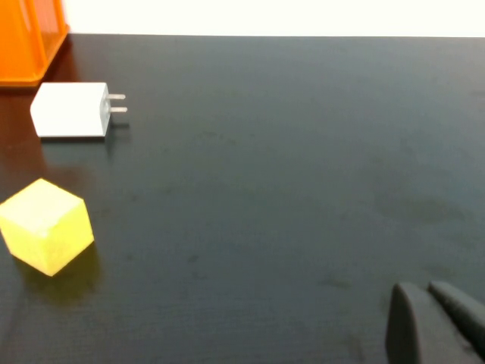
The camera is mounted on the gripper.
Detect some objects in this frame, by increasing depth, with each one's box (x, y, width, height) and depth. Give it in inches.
- yellow cube: [0, 179, 94, 97], 10.0 in
- white power adapter: [30, 83, 97, 54], 14.1 in
- orange plastic bin: [0, 0, 68, 86], 16.3 in

